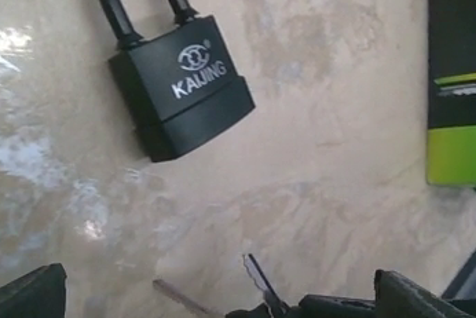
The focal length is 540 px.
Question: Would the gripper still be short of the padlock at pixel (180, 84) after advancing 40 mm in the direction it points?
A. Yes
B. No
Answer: A. Yes

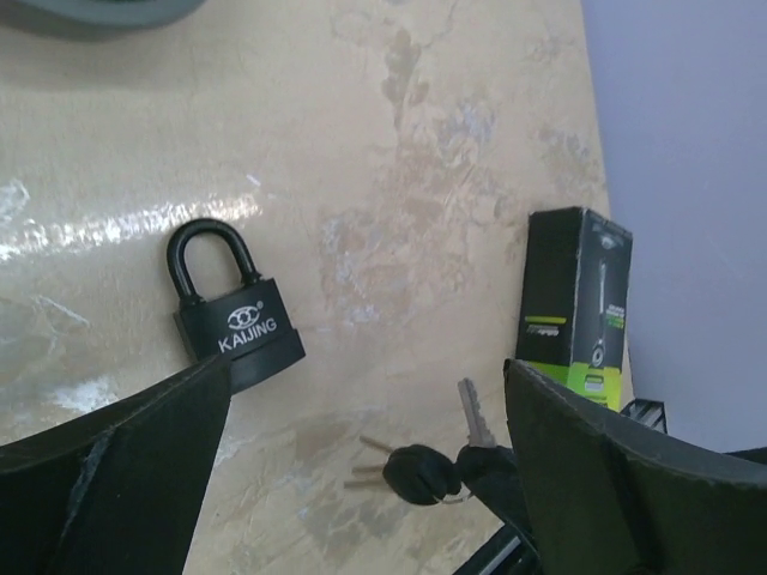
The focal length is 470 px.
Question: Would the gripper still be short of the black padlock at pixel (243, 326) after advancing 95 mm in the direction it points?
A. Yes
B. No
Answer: B. No

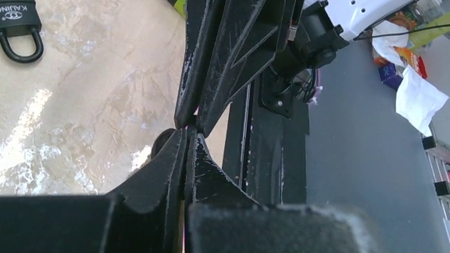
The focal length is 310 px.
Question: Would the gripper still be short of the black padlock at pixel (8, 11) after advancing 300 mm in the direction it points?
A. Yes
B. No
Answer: B. No

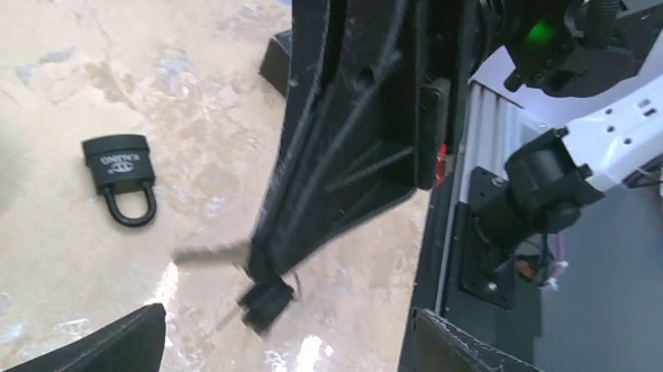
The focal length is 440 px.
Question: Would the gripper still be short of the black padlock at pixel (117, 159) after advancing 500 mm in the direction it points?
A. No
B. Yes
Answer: A. No

